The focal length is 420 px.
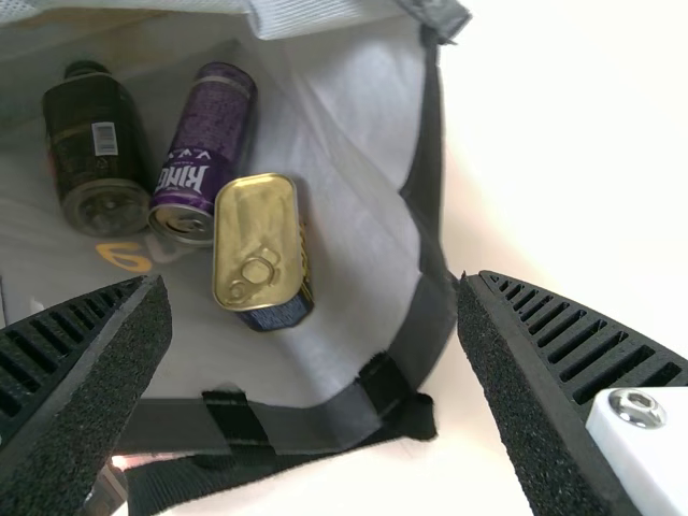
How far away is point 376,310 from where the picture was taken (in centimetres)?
29.3

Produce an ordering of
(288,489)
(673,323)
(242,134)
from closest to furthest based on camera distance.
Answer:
(288,489)
(673,323)
(242,134)

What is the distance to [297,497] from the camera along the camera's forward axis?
238 millimetres

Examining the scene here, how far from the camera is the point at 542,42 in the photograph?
31.8 cm

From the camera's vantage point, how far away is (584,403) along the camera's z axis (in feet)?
0.232

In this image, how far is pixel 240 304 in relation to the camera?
10.01 inches

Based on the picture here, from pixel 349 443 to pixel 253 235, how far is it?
5.51 inches

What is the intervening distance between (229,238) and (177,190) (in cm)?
5.7

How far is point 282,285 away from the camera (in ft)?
0.851

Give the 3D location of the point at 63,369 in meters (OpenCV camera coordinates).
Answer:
(-0.051, 0.020, 0.075)

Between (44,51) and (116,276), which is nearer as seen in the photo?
(116,276)

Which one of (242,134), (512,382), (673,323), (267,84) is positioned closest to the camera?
(512,382)

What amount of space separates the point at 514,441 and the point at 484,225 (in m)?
0.264

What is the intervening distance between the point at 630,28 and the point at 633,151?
0.093 meters

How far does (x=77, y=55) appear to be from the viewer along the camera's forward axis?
36.7 cm

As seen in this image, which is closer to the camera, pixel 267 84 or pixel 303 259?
pixel 303 259

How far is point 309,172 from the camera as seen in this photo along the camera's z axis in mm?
340

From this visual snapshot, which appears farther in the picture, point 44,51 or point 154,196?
point 44,51

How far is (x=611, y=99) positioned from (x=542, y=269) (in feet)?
0.454

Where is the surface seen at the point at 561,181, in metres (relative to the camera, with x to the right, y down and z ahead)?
(0.178, -0.062, 0.344)

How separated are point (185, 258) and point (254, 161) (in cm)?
9.9

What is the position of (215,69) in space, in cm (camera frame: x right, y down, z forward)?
(-10.8, -15.7, 35.0)

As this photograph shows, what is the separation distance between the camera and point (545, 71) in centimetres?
33.2
